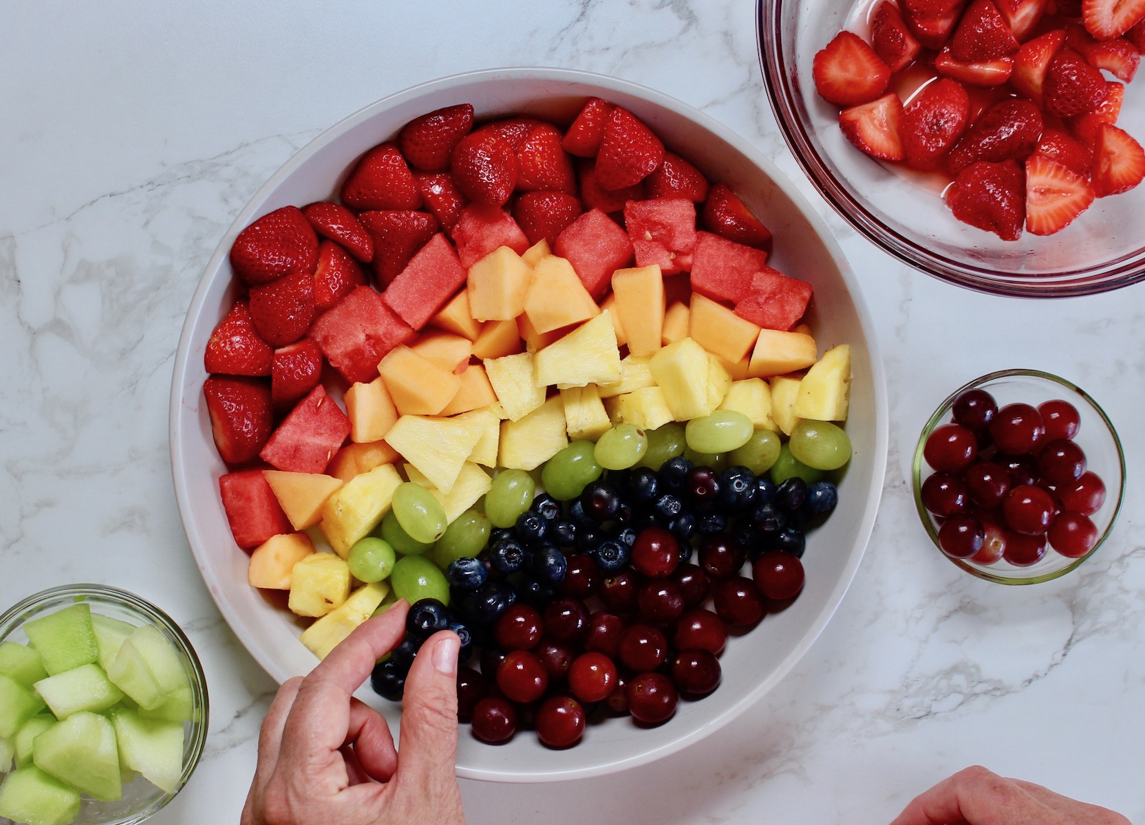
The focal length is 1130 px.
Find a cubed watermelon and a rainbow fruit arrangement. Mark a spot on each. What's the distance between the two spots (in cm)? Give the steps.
Cubed watermelon: pixel (358, 334), depth ≈ 49.7 cm
Rainbow fruit arrangement: pixel (524, 396), depth ≈ 50.0 cm
Difference in the image plane ≈ 7.8 cm
Depth difference = 50.0 − 49.7 = 0.3 cm
Total distance = √(difference in the image plane² + depth difference²) = √(7.8² + 0.3²) = 7.8 cm
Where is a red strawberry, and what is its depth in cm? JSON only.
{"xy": [998, 135], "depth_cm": 44.8}
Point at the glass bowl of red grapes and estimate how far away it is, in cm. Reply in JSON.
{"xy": [1018, 477], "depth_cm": 51.3}
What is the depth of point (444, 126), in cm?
48.8
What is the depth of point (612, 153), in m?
0.484
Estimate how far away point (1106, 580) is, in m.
0.538
